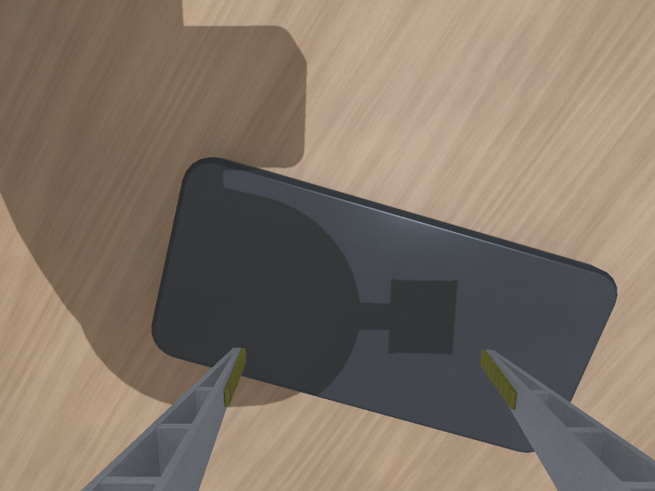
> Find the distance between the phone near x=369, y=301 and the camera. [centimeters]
15.6 centimeters.
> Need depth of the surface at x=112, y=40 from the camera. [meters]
0.147 meters.
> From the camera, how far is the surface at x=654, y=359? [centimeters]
16.6 centimeters.
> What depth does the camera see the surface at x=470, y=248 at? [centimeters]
15.1 centimeters.
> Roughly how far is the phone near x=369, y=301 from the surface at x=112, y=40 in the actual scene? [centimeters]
12.1 centimeters.
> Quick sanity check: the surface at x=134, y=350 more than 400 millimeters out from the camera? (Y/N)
N.
